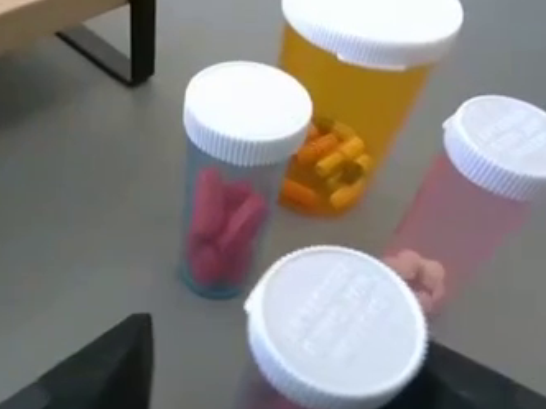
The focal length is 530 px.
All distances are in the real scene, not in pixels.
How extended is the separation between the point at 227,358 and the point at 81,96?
0.115 meters

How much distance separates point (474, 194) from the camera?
0.391 feet

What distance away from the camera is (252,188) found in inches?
4.56

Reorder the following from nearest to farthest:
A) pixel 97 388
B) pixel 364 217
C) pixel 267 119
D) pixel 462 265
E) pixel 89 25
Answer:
1. pixel 97 388
2. pixel 267 119
3. pixel 462 265
4. pixel 364 217
5. pixel 89 25

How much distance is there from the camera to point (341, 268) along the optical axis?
3.27 inches

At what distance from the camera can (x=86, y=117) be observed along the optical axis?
18.8 centimetres

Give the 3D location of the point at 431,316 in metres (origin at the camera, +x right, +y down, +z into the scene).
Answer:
(0.046, 0.033, 0.159)

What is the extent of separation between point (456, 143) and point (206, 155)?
0.173 feet

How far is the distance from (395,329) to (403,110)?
0.086m

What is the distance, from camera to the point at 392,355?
7.6cm

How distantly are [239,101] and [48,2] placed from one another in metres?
0.081

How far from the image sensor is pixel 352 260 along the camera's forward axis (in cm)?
8.4

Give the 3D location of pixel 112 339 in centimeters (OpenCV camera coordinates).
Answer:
(-2.8, 2.3, 8.8)

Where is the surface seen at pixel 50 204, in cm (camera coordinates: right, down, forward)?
(-7.0, 0.0, 16.0)

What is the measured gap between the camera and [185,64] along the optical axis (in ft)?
0.718

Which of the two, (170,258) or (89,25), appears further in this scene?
(89,25)

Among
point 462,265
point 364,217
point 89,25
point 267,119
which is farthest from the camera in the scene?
point 89,25

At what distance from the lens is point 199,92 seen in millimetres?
110

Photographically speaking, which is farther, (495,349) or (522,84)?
(522,84)

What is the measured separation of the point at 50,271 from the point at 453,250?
0.107m

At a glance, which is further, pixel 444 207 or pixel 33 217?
pixel 33 217

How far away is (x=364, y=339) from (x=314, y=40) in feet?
0.270

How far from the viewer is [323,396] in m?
0.072
